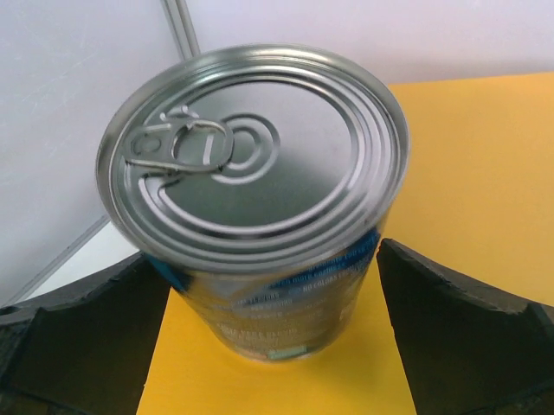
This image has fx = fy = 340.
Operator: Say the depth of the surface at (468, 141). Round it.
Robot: 23 centimeters
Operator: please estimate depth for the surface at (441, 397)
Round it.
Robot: 9 centimeters
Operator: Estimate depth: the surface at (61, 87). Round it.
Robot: 52 centimeters
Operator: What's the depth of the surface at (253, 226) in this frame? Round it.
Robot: 8 centimeters
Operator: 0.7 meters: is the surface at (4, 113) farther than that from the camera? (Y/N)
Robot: N
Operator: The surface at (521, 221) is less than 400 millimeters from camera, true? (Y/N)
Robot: Y
